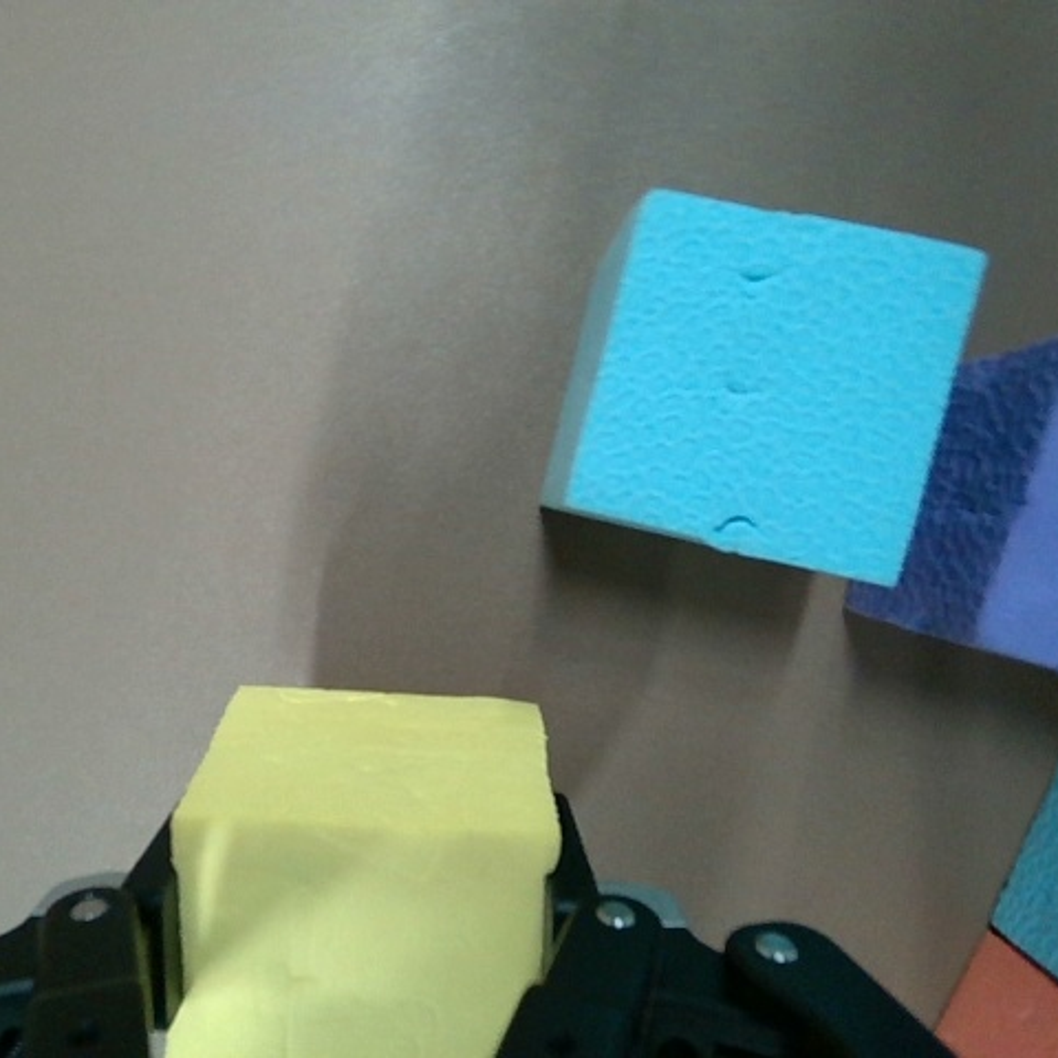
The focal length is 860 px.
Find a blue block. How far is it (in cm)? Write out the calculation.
Location: (765, 364)
Edges: (721, 547), (803, 217)
Size in the image = sqrt((803 - 721)^2 + (547 - 217)^2) = 340 px
Actual size: about 5.8 cm
Depth = focal length * actual size / size in the image = 860 * 5.8 / 340 = 14.7 cm
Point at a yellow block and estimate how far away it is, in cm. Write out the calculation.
Location: (364, 838)
Edges: (178, 871), (542, 879)
Size in the image = sqrt((542 - 178)^2 + (879 - 871)^2) = 364 px
Actual size: about 5.4 cm
Depth = focal length * actual size / size in the image = 860 * 5.4 / 364 = 12.8 cm
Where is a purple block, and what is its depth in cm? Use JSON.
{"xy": [1017, 563], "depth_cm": 14.8}
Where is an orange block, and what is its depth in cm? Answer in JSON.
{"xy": [1010, 1012], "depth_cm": 19.0}
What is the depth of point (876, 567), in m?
0.147
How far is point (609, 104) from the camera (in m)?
0.202
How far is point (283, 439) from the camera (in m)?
0.212
